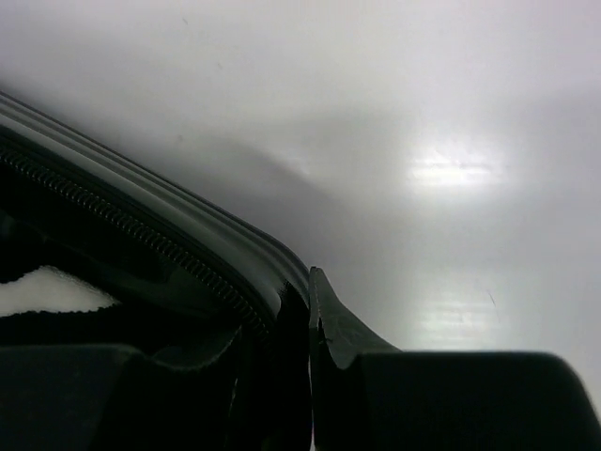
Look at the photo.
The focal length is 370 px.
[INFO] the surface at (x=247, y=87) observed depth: 8.0 inches
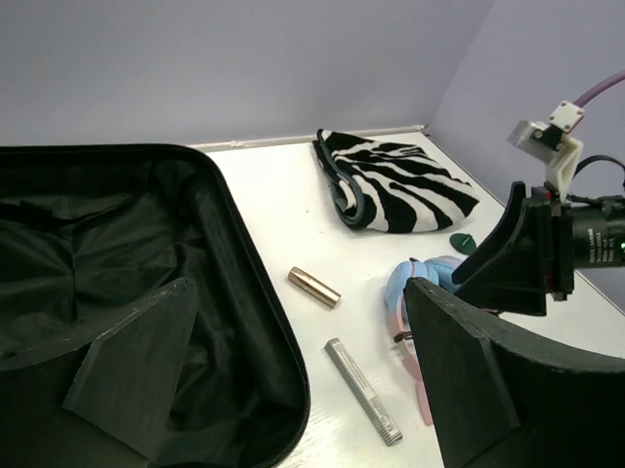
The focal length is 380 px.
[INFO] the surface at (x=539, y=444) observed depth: 2.6 inches
